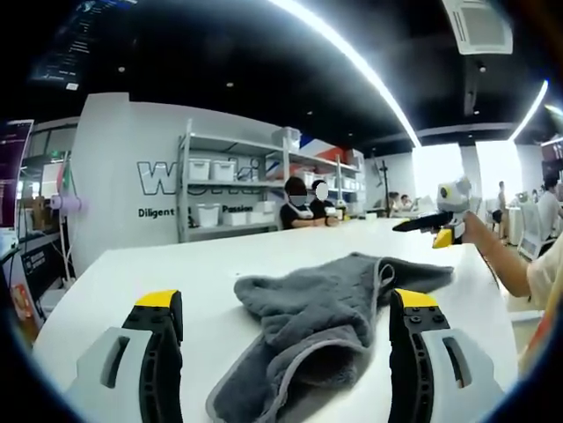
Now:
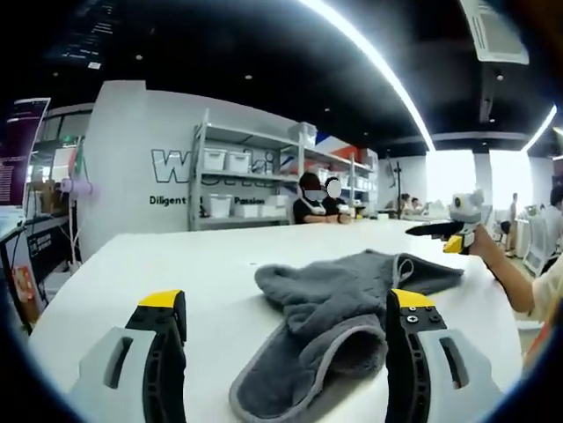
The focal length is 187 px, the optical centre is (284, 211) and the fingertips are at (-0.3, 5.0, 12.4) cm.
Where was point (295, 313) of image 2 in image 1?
[271, 324]
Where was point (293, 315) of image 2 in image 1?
[269, 326]
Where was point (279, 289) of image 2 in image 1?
[256, 301]
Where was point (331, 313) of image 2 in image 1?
[302, 325]
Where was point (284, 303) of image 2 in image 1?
[261, 315]
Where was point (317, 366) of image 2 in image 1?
[279, 380]
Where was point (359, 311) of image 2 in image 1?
[331, 323]
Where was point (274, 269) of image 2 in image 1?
[252, 280]
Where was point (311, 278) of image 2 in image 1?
[293, 287]
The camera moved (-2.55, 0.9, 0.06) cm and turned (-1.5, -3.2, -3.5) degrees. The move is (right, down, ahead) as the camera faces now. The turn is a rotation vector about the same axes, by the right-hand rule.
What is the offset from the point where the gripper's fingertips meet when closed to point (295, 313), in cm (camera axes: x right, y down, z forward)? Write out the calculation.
In image 1: (271, 324)
Lens distortion: too large to triangulate
Depth ≈ 19.8 cm
Right of the camera ≈ 1.2 cm
Down from the camera ≈ 12.1 cm
From the fingertips = (right, down, depth) - fingertips = (1.2, 12.1, 19.8) - (-0.3, 5.0, 12.4) = (1.5, 7.1, 7.4) cm
Between the fingers? no
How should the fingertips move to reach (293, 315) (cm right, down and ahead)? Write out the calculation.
In image 1: (269, 326)
Lens distortion: too large to triangulate
Depth ≈ 19.7 cm
Right of the camera ≈ 1.0 cm
Down from the camera ≈ 12.3 cm
From the fingertips = (right, down, depth) - fingertips = (1.0, 12.3, 19.7) - (-0.3, 5.0, 12.4) = (1.3, 7.3, 7.3) cm
Between the fingers? no
